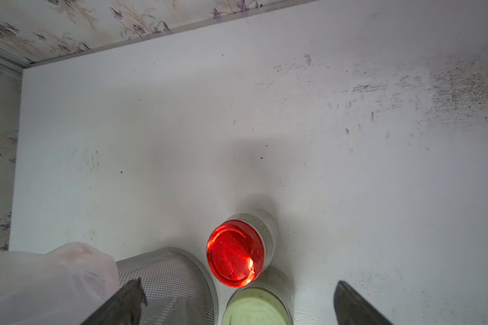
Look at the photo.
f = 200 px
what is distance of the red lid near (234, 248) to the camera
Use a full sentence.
Relative to the camera, the red lid near (234, 248) sits at a depth of 0.212 m.
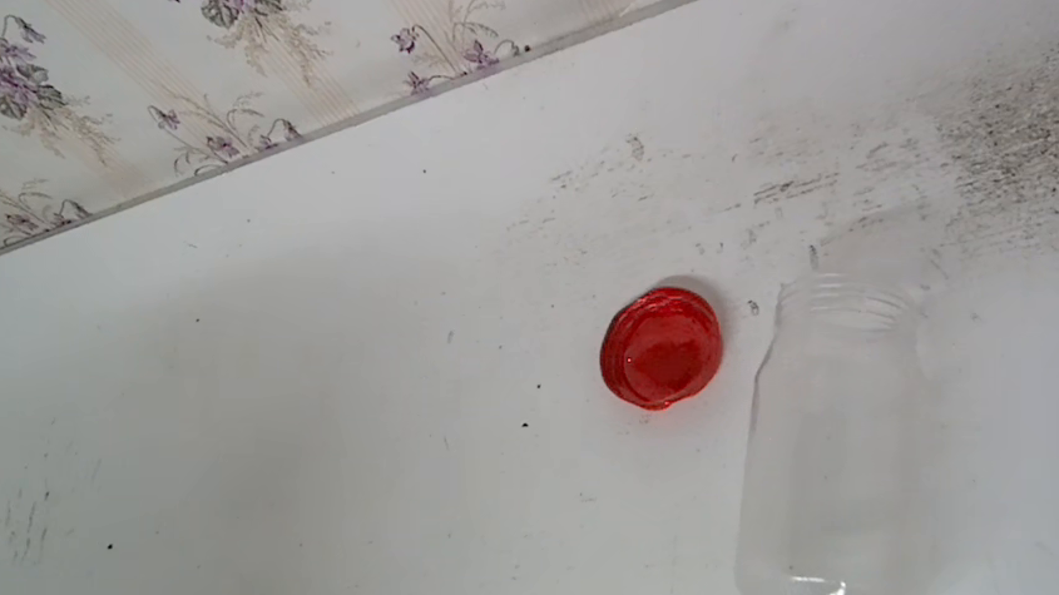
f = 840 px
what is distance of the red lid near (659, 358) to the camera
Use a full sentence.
Relative to the camera, the red lid near (659, 358) sits at a depth of 0.443 m.
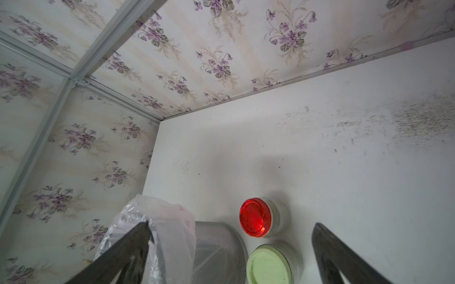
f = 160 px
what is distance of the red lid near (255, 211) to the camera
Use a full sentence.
Relative to the camera, the red lid near (255, 211) sits at a depth of 0.302 m.
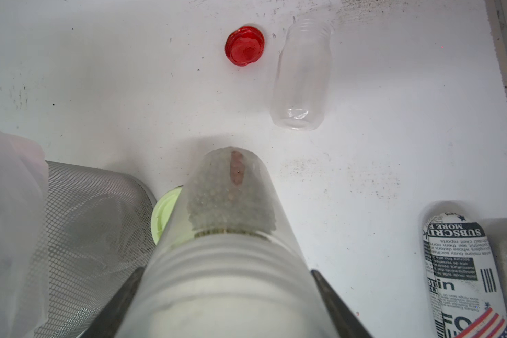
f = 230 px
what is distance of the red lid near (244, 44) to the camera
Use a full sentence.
Relative to the camera, the red lid near (244, 44) sits at a depth of 0.392 m.
